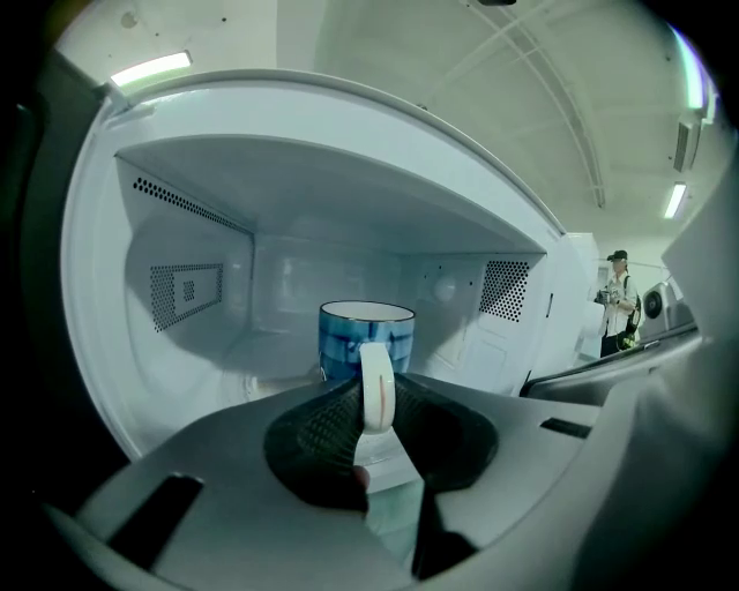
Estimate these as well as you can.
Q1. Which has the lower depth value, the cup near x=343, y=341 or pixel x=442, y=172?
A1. pixel x=442, y=172

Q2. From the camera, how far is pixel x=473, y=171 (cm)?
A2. 7.1

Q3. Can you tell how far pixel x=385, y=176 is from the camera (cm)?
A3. 6.7

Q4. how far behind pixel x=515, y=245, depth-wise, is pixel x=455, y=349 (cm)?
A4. 8.3

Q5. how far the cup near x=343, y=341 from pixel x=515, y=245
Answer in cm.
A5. 15.4

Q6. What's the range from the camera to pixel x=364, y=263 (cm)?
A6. 31.9

